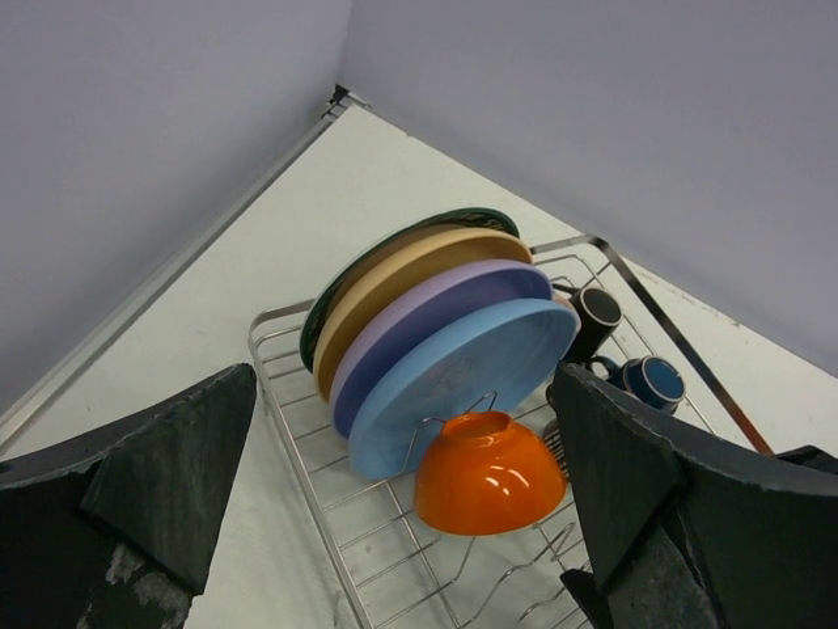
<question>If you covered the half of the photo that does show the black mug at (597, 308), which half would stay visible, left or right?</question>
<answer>left</answer>
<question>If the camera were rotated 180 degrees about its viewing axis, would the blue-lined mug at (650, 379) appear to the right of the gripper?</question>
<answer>no</answer>
